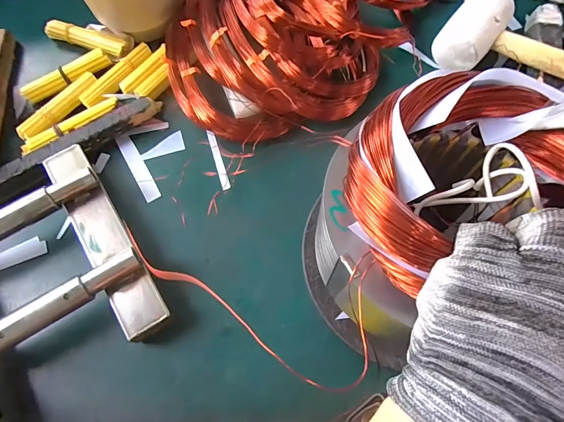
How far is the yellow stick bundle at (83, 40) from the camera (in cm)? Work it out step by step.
Endpoints: (44, 28), (131, 49)
Physical size ≈ 10.8 cm
Size in the image = √((131 - 44)² + (49 - 28)²) = 89 px
Focal length ≈ 370 px
Distance from the camera = focal length · physical size / size in the image = 370 · 10.8 / 89 = 44.9 cm
